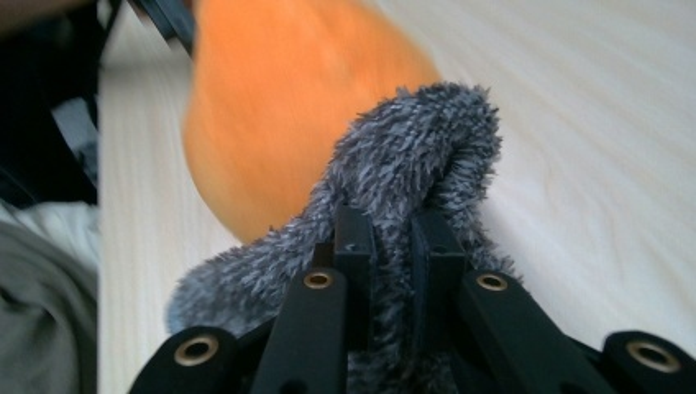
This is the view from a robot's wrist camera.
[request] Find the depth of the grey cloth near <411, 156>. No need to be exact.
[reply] 9cm
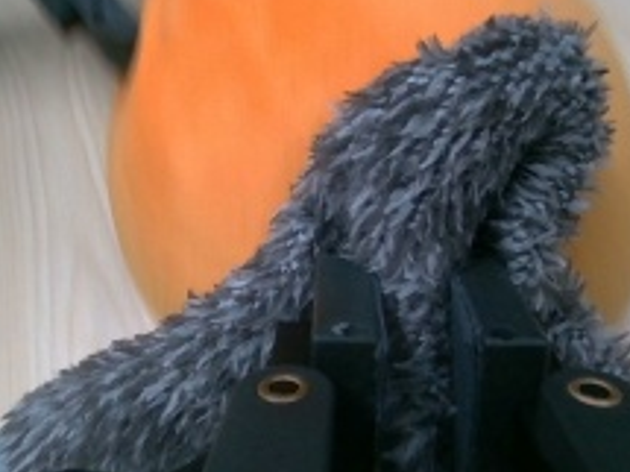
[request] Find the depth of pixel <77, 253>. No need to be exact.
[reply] 22cm
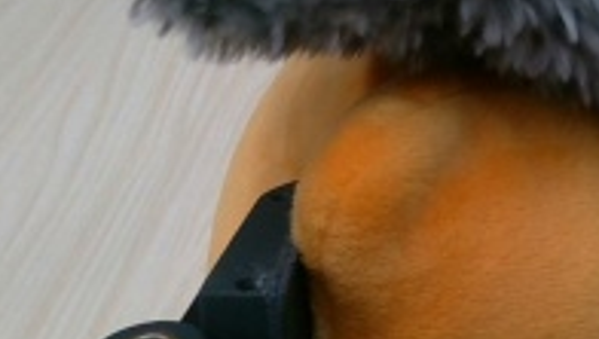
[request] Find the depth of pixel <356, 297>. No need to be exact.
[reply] 8cm
